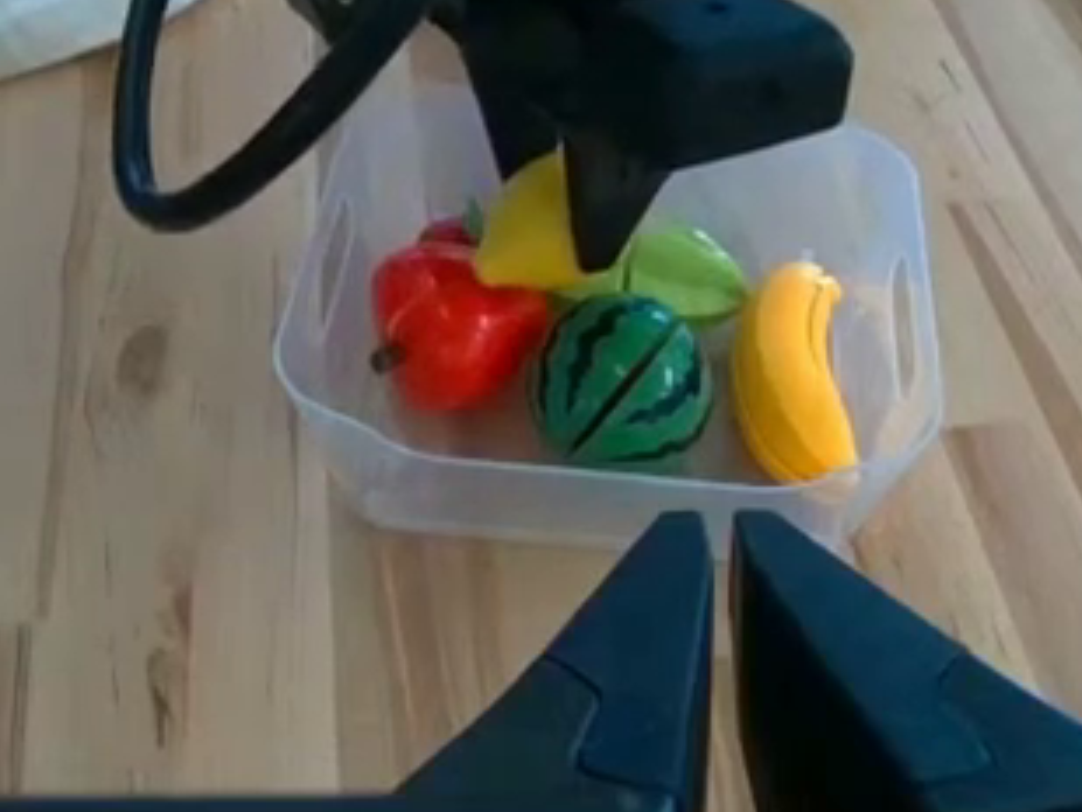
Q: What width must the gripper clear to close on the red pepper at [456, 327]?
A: 5.7 cm
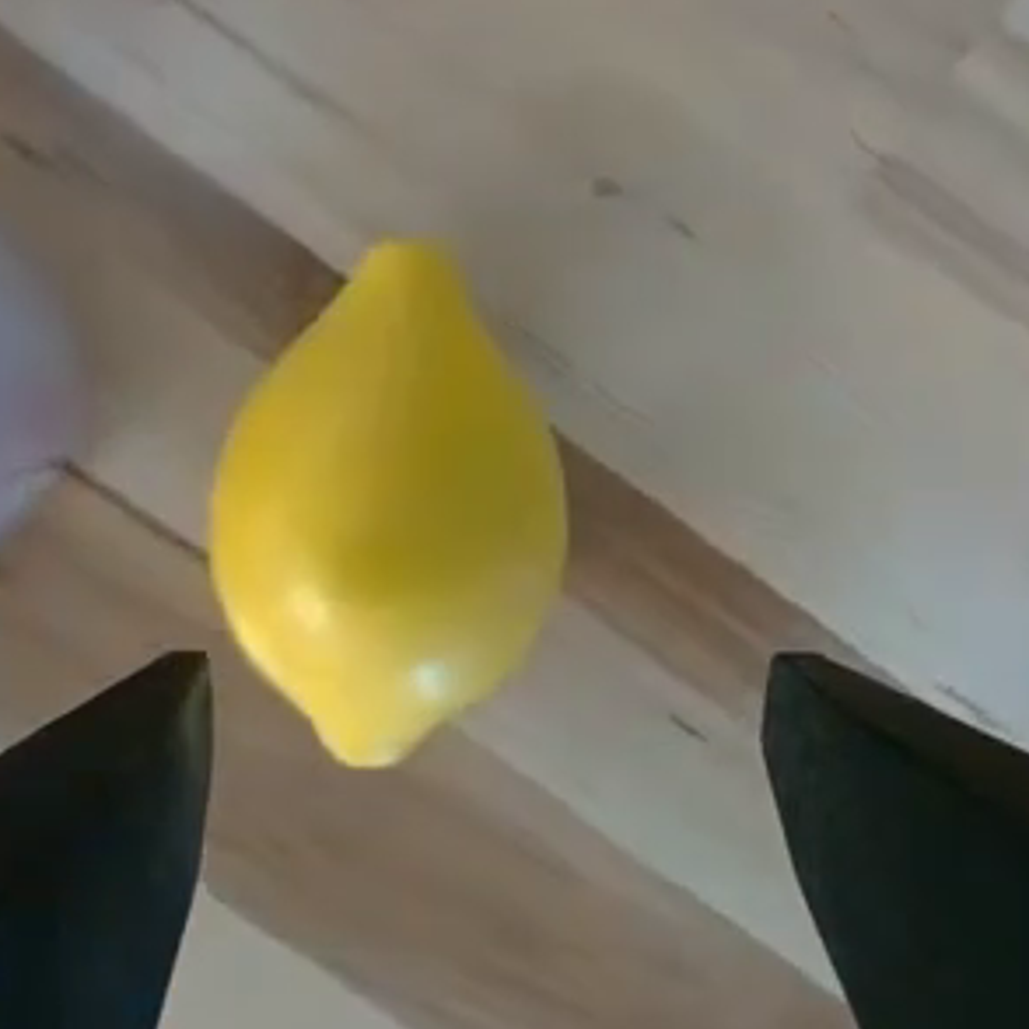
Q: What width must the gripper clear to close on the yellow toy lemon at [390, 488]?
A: 4.4 cm
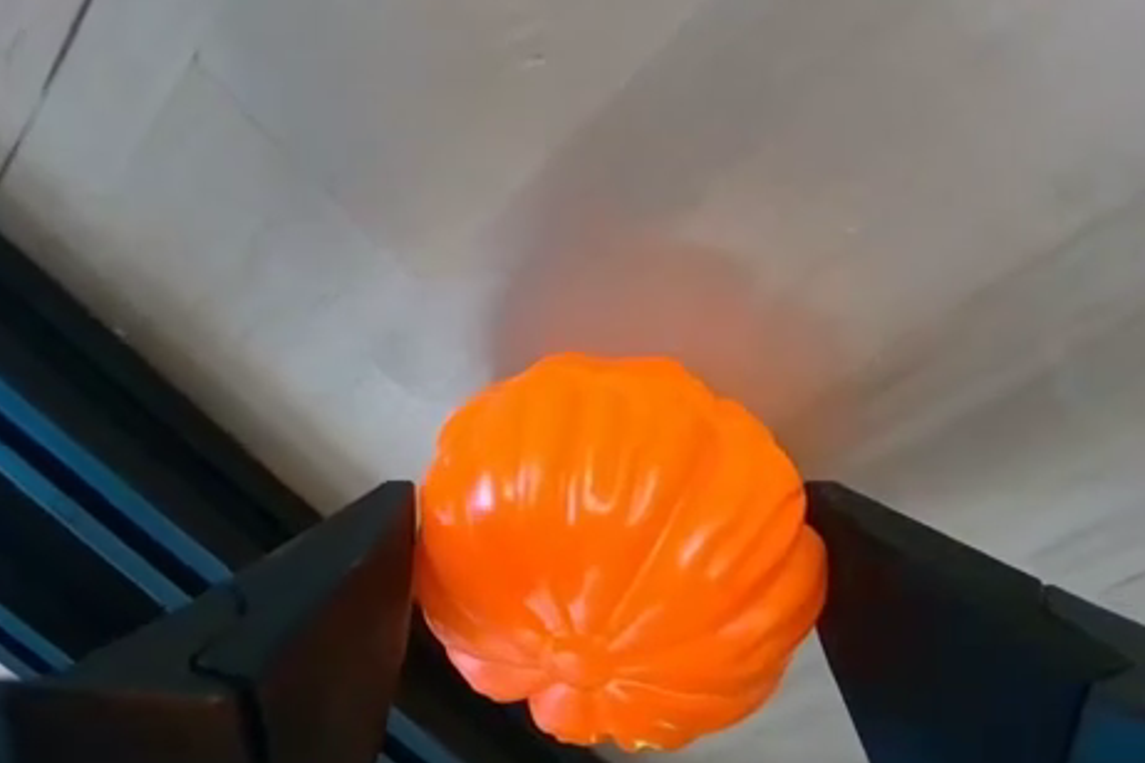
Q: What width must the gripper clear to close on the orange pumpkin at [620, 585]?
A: 4.5 cm
